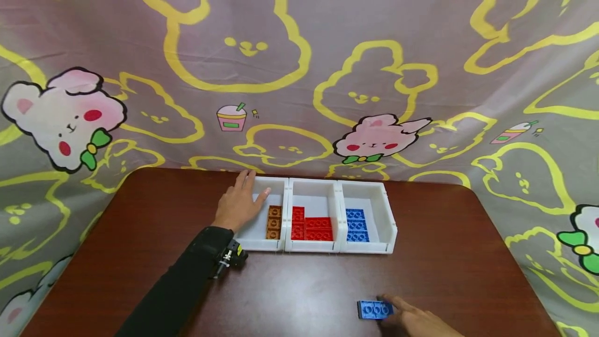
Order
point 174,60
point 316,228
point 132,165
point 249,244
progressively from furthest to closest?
point 132,165 → point 316,228 → point 249,244 → point 174,60

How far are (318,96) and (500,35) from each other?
10.45 inches

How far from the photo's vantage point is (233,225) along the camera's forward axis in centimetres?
41.8

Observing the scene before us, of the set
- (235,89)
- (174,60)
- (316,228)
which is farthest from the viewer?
(316,228)

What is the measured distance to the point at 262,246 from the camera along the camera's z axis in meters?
0.48

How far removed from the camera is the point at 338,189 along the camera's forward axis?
0.55 metres

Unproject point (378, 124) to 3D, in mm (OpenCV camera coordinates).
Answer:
(152, -100, 456)

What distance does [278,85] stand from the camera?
37.2 cm

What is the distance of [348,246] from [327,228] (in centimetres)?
7.1

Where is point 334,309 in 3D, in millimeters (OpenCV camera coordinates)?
(61, 306, 440)

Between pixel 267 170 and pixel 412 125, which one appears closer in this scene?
pixel 412 125

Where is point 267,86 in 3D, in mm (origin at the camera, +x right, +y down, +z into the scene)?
(-60, -152, 373)

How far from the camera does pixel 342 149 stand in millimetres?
533

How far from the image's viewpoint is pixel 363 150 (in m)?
0.53

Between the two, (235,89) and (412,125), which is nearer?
(235,89)

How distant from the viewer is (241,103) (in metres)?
0.41

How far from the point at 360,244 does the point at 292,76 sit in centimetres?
40.6

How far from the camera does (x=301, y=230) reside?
52.4cm

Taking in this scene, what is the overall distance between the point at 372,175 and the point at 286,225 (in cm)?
32.4

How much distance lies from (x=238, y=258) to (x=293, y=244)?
11.4 cm

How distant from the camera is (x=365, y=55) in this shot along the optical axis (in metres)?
0.33

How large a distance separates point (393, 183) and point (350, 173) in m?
0.15

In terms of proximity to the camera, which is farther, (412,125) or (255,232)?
(255,232)
